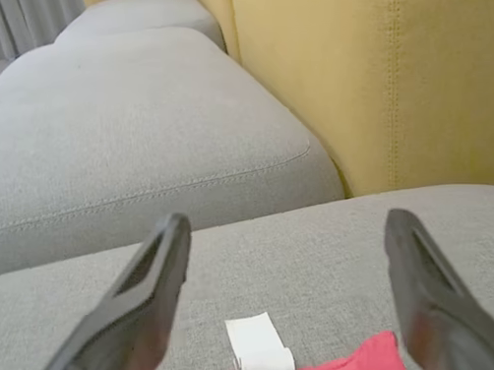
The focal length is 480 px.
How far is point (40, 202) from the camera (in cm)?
51.8
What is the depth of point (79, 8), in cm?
319.1
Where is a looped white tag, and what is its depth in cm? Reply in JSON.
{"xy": [266, 359], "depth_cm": 22.8}
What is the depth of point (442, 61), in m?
0.48
